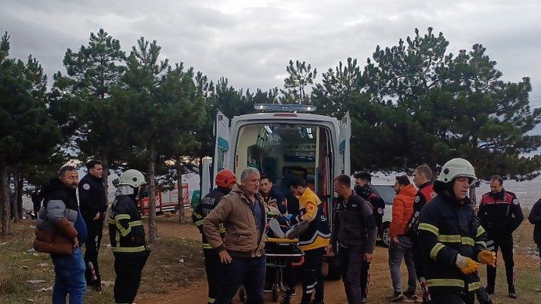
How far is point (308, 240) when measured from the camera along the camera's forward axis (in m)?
8.19

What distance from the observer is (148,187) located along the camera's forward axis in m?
18.9

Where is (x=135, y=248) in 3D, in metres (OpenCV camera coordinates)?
(-1.56, 1.12, 7.37)

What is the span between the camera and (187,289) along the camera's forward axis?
11.0 metres

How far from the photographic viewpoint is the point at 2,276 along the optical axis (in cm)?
934

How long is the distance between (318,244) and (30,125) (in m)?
10.5

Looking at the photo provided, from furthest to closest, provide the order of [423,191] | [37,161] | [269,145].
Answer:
[37,161] → [269,145] → [423,191]

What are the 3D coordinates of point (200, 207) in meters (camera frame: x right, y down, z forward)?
(-0.87, 0.70, 7.99)

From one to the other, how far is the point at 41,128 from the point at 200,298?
8248 millimetres

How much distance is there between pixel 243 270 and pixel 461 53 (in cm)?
2247

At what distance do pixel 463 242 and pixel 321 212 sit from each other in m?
3.47

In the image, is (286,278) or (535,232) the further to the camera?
(535,232)

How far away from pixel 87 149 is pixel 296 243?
1377 cm

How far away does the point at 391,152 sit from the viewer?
24514 mm

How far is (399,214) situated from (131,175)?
12.0 feet

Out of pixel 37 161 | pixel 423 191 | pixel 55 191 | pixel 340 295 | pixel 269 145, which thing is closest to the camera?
pixel 55 191

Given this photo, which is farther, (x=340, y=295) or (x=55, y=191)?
(x=340, y=295)

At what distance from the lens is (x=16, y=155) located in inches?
644

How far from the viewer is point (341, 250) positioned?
7.78m

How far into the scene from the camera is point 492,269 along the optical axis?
32.1 feet

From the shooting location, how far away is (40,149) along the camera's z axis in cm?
1655

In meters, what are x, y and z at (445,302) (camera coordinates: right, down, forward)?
(1.39, 1.20, 4.97)
